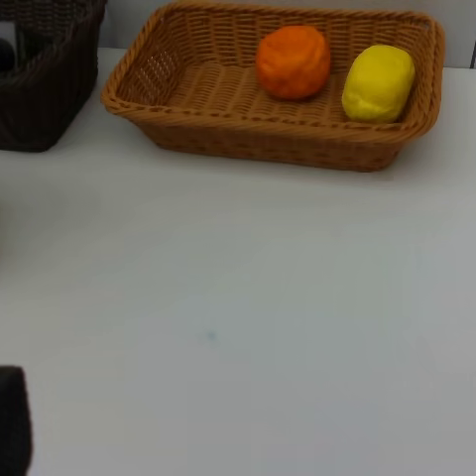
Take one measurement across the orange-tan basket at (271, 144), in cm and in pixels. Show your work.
Real size ≈ 29.8 cm
Edge pixels: (110, 75), (441, 95)
Apparent size = sqrt((441 - 110)^2 + (95 - 75)^2) = 332 px
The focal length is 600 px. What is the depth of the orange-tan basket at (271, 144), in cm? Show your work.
Depth = focal length * real size / apparent size = 600 * 29.8 / 332 = 53.9 cm
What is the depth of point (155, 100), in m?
0.608
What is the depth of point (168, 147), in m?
0.582
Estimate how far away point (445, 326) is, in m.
0.431
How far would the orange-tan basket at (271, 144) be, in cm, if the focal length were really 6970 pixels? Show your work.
Depth = focal length * real size / apparent size = 6970 * 29.8 / 332 = 625.6 cm
